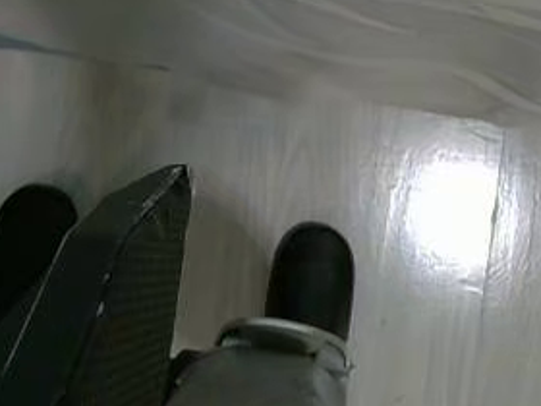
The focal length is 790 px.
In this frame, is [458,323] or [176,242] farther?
[458,323]

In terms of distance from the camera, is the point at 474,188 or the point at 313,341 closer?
the point at 313,341

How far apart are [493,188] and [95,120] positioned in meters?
0.355

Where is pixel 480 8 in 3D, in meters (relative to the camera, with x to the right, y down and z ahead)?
(0.068, -0.062, 0.240)

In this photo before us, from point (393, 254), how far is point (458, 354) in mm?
107

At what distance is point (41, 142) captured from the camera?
2.281 feet

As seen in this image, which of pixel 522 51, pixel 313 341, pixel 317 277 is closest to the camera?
pixel 522 51

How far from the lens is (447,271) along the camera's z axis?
68.8cm

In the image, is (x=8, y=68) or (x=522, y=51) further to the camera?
(x=8, y=68)

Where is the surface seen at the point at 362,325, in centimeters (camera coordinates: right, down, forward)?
(8.1, 10.6, 69.4)

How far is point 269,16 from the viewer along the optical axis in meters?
0.287

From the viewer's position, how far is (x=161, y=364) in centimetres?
9.9

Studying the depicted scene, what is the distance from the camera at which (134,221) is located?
3.62 inches

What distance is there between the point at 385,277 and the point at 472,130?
151 millimetres

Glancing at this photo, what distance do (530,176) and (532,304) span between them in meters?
0.114

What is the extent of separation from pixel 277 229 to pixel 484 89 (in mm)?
362

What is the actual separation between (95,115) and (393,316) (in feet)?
1.026

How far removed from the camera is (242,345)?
0.370 meters

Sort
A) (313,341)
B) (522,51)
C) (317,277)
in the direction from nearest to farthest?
(522,51) → (313,341) → (317,277)

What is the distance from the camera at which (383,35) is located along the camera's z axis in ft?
0.940

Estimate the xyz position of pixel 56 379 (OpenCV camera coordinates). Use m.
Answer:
(-0.018, 0.015, 0.072)

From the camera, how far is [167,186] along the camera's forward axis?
105mm

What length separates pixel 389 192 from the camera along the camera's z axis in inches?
26.84
